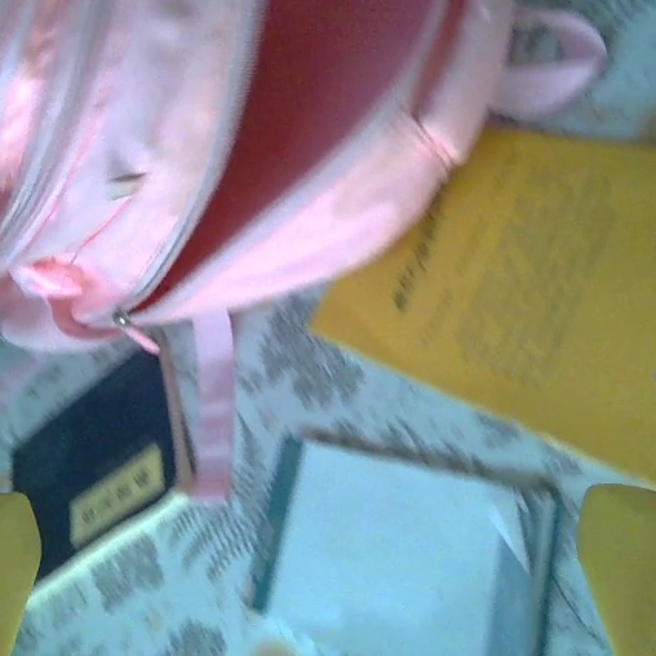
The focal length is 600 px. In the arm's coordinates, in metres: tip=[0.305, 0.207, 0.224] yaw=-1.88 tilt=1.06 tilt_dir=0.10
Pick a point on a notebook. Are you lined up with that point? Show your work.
Notebook: pixel (404, 552)
Spot straight below the gripper: (595, 564)
Gap right in the image: about -0.082 m
Gap up in the image: about 0.010 m
Image right, in the arm's axes = (cos(yaw), sin(yaw)) = (cos(-1.88), sin(-1.88)) = (-0.304, -0.953)
Image up, in the arm's axes = (-sin(yaw), cos(yaw)) = (0.953, -0.304)
Move = gap right * image right + gap up * image up = -0.082 * (-0.304, -0.953) + 0.010 * (0.953, -0.304) = (0.034, 0.075) m
Goal = tip + move = (0.305, 0.207) + (0.034, 0.075) = (0.339, 0.282) m
Distance to move = sqrt(0.034^2 + 0.075^2) = 0.082 m
Lined up (within 0.02 m)? 0.082 >= 0.02, so no
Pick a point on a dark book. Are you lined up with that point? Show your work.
Dark book: pixel (96, 475)
Spot straight below the gripper: (595, 564)
Gap right in the image: about -0.317 m
Gap up in the image: about 0.074 m
Image right, in the arm's axes = (cos(yaw), sin(yaw)) = (cos(-1.88), sin(-1.88)) = (-0.304, -0.953)
Image up, in the arm's axes = (-sin(yaw), cos(yaw)) = (0.953, -0.304)
Move = gap right * image right + gap up * image up = -0.317 * (-0.304, -0.953) + 0.074 * (0.953, -0.304) = (0.167, 0.280) m
Goal = tip + move = (0.305, 0.207) + (0.167, 0.280) = (0.472, 0.487) m
Distance to move = sqrt(0.167^2 + 0.280^2) = 0.326 m
Lined up (within 0.02 m)? 0.326 >= 0.02, so no
